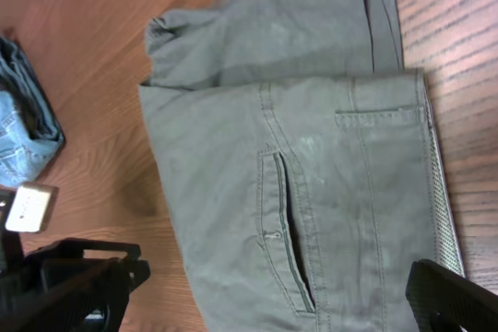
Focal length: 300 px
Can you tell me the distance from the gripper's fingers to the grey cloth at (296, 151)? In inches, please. 5.9
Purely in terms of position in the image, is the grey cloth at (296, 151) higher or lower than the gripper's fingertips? higher
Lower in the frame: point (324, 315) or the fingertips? point (324, 315)
